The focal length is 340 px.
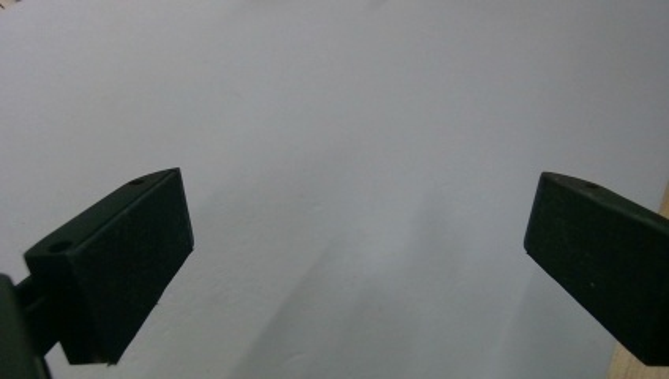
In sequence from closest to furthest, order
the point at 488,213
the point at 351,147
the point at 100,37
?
the point at 488,213, the point at 351,147, the point at 100,37

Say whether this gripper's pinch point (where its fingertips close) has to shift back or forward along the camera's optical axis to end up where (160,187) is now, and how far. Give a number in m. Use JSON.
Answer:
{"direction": "back", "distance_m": 0.031}

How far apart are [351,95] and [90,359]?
17.2cm

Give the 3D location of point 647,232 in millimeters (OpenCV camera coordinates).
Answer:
(56, 8, 60)

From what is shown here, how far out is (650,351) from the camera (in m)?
0.062

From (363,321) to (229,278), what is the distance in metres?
0.058

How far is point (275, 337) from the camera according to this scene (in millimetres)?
126

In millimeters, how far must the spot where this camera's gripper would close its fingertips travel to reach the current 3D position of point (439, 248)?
47

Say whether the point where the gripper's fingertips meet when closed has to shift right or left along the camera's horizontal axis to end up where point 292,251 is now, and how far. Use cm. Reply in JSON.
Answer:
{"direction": "left", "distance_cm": 2.8}

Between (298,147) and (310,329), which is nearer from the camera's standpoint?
(310,329)

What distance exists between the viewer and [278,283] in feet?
0.455

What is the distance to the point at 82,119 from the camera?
8.36 inches

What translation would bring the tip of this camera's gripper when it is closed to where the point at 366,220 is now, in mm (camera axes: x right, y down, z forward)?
(4, 7, 39)

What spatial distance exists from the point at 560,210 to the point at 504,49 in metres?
0.171

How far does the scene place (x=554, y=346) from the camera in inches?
4.57

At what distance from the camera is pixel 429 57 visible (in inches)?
8.43

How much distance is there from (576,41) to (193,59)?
251 mm

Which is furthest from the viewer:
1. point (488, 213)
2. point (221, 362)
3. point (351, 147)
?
point (351, 147)

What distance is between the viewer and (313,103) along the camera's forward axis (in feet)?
0.654

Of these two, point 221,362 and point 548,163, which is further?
point 548,163

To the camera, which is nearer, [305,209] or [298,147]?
[305,209]

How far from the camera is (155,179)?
0.083 meters

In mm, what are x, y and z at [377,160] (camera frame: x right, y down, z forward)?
(22, -14, 171)

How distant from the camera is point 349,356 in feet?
0.395

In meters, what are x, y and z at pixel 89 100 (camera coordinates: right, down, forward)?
(-0.161, -0.058, 0.223)

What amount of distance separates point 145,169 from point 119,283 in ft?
0.431

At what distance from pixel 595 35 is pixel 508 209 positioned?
0.151 meters
